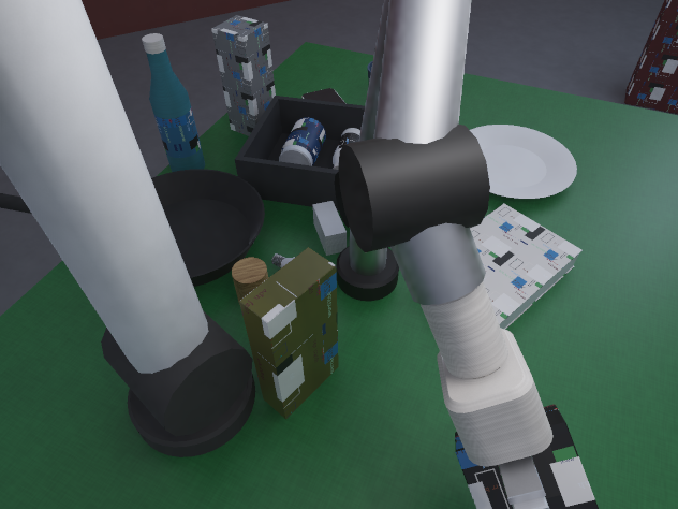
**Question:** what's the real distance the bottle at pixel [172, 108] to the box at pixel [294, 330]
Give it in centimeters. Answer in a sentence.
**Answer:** That's roughly 48.1 cm.

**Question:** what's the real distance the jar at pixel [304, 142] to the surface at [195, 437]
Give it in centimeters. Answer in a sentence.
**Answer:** That's roughly 50.5 cm.

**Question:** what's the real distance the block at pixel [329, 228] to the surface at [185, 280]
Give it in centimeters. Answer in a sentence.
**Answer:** That's roughly 33.1 cm.

